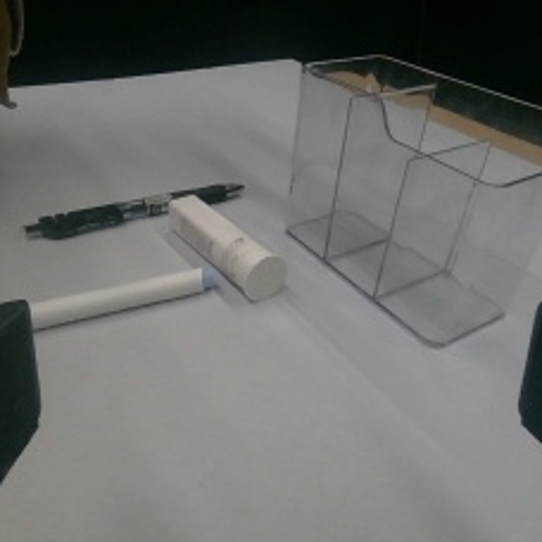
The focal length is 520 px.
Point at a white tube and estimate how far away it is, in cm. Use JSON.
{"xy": [246, 262], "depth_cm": 26.2}
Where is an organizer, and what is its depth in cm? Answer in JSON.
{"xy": [436, 162], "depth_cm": 21.3}
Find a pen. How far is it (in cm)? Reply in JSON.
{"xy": [67, 224], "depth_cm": 31.1}
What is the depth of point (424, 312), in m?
0.245
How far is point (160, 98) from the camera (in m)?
0.535
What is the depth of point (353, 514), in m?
0.179
